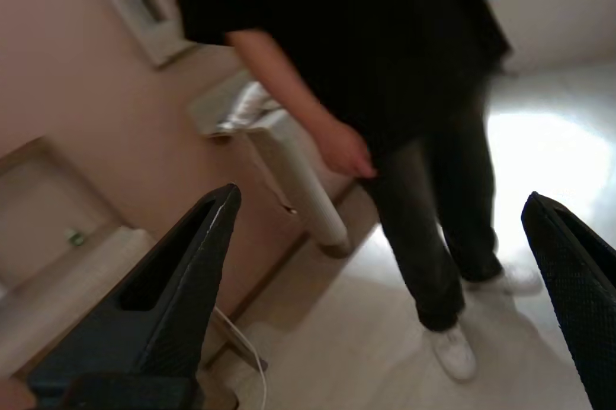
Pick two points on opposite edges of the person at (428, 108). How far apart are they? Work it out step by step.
Real span ≈ 46.3 cm
Edges: (342, 175), (509, 46)
Span in pixels = √((509 − 342)² + (175 − 46)²) = 211 px
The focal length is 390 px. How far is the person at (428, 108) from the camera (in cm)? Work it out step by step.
Depth = focal length × real span ÷ span in pixels = 390 × 46.3 ÷ 211 = 85.6 cm
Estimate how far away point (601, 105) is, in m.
1.93
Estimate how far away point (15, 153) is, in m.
1.14
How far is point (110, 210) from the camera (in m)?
1.35
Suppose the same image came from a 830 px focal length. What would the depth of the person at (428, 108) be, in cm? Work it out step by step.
Depth = focal length × real span ÷ span in pixels = 830 × 46.3 ÷ 211 = 182.1 cm
